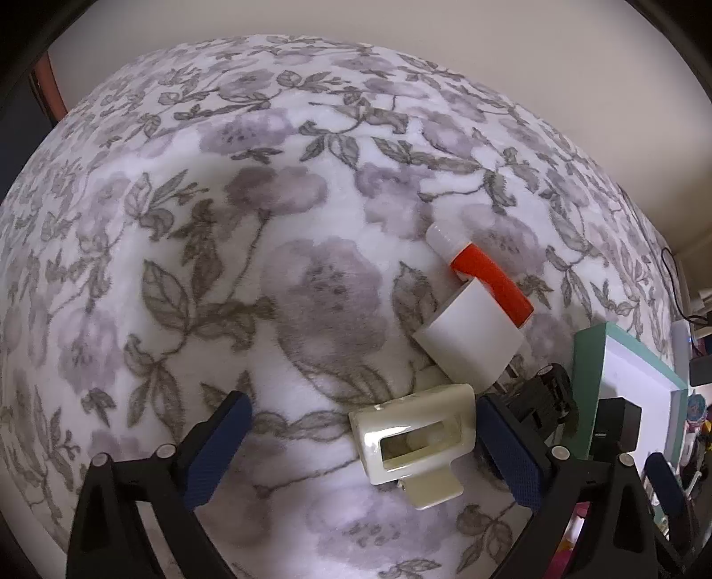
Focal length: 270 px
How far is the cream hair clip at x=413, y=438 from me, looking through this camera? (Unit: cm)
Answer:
11.0
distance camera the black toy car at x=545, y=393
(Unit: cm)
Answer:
11.7
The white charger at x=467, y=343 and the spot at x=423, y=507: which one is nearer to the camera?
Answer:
spot at x=423, y=507
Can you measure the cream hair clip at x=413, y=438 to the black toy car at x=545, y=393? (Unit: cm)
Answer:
7.6
